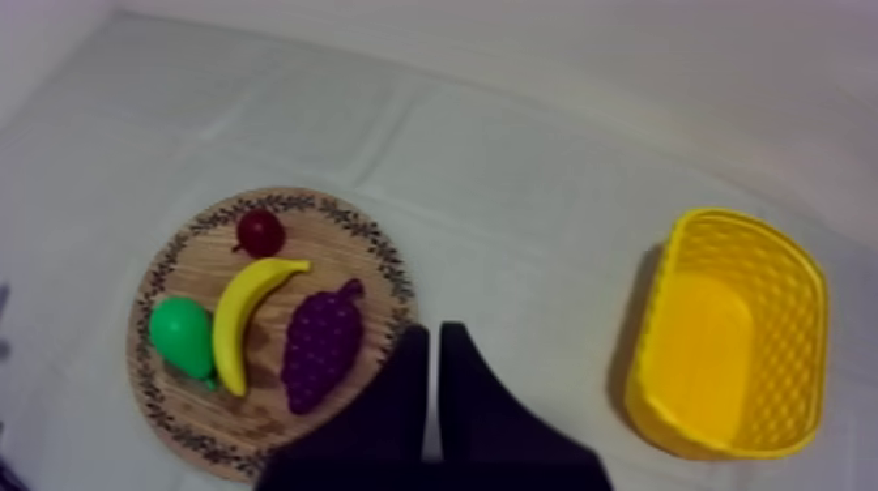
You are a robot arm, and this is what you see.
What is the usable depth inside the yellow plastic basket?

10.6 cm

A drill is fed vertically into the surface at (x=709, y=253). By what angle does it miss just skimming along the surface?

7°

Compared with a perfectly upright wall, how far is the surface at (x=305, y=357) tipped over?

78°

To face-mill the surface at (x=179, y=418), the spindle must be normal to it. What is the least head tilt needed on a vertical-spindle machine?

8°

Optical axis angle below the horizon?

62°

